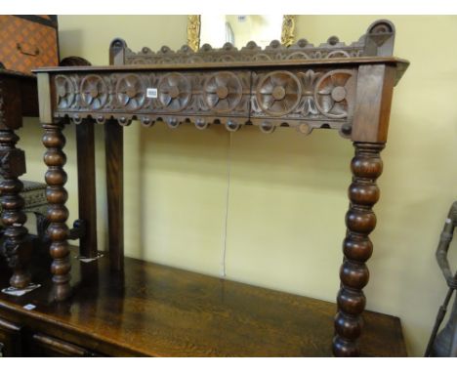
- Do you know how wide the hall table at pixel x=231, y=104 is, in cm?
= 92.8
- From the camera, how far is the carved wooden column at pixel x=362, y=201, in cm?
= 95.5
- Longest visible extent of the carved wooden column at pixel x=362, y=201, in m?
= 0.724
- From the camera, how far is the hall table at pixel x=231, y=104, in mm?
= 1032
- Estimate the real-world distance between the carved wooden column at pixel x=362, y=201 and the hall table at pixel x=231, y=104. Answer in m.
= 0.420
